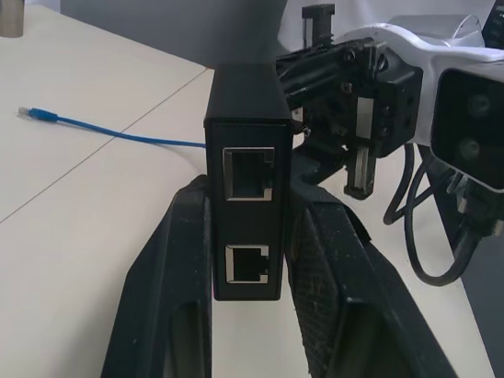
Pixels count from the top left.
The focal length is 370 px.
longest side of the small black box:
7.0 centimetres
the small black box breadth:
1.9 centimetres
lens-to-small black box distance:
7.9 centimetres
